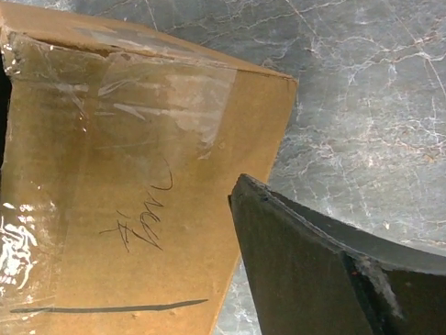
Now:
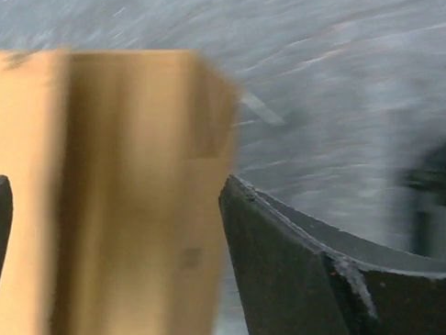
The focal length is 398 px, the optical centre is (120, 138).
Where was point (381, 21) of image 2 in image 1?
out of view
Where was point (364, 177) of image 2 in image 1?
out of view
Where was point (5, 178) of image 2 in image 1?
moved
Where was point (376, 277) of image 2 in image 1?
on the gripper
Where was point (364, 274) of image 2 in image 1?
on the gripper
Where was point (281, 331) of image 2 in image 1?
on the gripper
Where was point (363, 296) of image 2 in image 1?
on the gripper
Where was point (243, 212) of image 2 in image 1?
on the gripper
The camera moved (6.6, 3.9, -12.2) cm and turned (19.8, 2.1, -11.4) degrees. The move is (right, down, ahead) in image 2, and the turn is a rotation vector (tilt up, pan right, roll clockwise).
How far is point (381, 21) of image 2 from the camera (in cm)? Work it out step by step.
In image 1: out of view, so can't triangulate
Depth ~ 33.0 cm
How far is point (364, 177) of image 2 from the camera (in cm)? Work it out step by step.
In image 1: out of view, so can't triangulate
Depth ~ 31.2 cm
